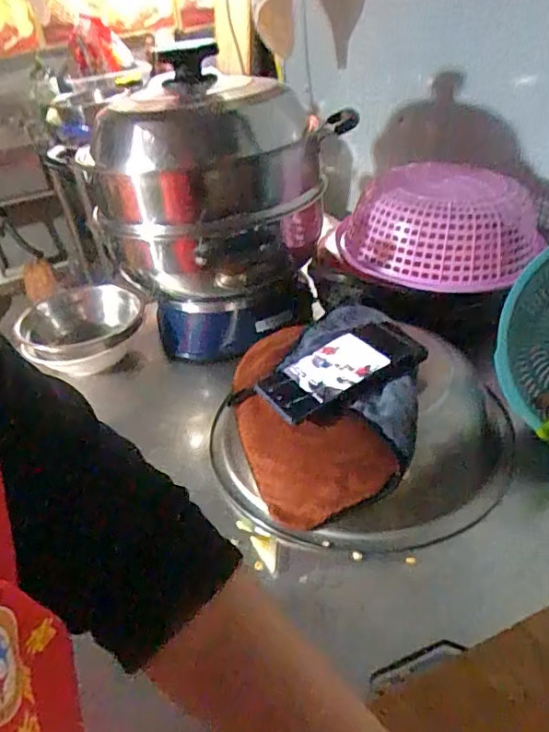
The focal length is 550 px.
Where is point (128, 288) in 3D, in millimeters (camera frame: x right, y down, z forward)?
(-238, -127, 898)

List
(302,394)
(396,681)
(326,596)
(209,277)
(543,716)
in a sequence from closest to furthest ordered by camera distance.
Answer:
(543,716) < (396,681) < (326,596) < (302,394) < (209,277)

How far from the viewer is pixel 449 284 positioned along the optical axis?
732mm

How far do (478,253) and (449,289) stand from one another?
5.8 centimetres

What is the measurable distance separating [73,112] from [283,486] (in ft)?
7.875

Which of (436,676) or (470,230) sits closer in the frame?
(436,676)

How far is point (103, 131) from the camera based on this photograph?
0.787m

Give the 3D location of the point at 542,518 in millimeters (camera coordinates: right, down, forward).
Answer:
(279, 159, 574)

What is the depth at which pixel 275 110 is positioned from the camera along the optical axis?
0.750 metres

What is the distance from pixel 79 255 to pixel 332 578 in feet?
7.358

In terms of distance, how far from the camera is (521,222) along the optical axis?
0.779m

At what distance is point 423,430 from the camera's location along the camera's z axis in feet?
1.862

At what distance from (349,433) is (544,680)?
0.257m

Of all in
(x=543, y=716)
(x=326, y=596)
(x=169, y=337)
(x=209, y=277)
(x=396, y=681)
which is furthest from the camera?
(x=169, y=337)

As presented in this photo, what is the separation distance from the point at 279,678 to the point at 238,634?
0.034m

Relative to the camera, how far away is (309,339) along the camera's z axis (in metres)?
0.681

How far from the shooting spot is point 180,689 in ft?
1.065

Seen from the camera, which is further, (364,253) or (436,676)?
(364,253)

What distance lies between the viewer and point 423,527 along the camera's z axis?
567 mm

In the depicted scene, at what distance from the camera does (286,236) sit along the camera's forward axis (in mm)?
878

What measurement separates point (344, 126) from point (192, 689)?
73.1cm

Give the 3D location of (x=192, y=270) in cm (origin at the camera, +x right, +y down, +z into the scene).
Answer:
(-11.4, -13.1, 75.8)

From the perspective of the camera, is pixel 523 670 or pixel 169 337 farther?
pixel 169 337
